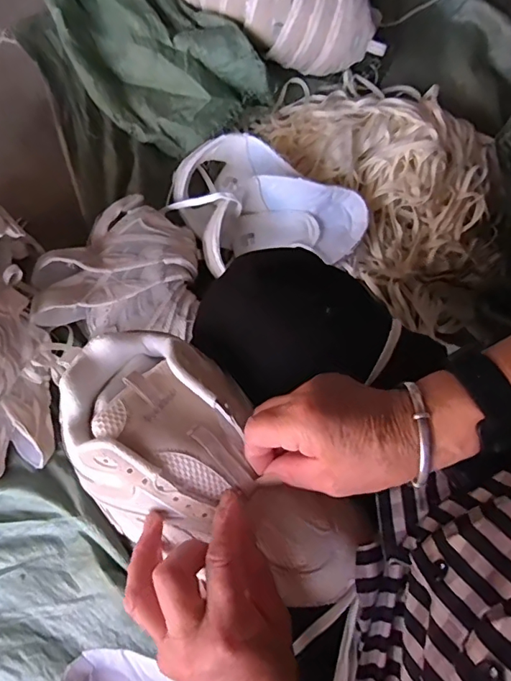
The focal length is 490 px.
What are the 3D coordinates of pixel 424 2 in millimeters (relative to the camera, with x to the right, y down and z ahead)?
(314, -628, 910)

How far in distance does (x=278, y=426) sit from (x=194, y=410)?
7.1 centimetres

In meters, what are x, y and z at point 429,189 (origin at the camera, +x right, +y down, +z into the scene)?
(0.248, -0.215, 0.697)

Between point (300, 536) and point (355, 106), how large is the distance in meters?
0.674

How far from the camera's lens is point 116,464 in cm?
31.3

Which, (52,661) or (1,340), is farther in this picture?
(52,661)

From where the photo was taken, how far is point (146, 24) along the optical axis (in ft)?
2.577

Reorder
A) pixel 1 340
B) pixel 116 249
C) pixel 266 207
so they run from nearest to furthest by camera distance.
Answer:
1. pixel 1 340
2. pixel 116 249
3. pixel 266 207

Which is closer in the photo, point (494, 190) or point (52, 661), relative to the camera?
point (52, 661)

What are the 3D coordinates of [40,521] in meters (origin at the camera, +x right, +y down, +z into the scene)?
(-0.316, 0.266, 0.721)

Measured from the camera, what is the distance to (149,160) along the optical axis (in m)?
0.826

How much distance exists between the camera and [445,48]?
88.1cm

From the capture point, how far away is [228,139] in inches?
28.05

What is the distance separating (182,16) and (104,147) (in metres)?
0.248

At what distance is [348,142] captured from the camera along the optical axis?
2.389 feet

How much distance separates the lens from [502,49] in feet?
2.825

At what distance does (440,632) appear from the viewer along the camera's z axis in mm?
261

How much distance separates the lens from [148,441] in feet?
1.037

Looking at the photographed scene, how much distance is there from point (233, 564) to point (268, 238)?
535 millimetres

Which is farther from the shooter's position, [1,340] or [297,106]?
[297,106]

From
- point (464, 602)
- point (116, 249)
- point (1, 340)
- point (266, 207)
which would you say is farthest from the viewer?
point (266, 207)

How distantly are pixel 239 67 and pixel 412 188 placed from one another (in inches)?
13.59

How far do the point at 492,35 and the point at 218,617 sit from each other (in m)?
1.003
